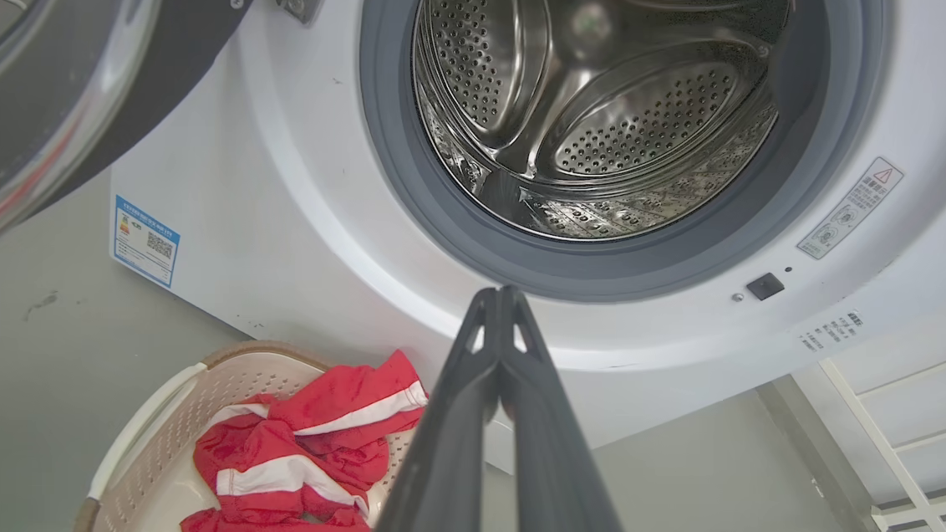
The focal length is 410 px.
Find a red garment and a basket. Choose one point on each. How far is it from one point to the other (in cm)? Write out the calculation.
Red garment: pixel (292, 455), depth ≈ 38.5 cm
Basket: pixel (146, 459), depth ≈ 33.1 cm
Gap across the image ≈ 9.8 cm
Depth gap = 38.5 - 33.1 = 5.4 cm
Total distance = sqrt(gap across the image^2 + depth gap^2) = sqrt(9.8^2 + 5.4^2) = 11.2 cm
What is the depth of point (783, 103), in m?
0.306
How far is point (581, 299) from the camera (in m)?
0.392
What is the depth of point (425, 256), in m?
0.396
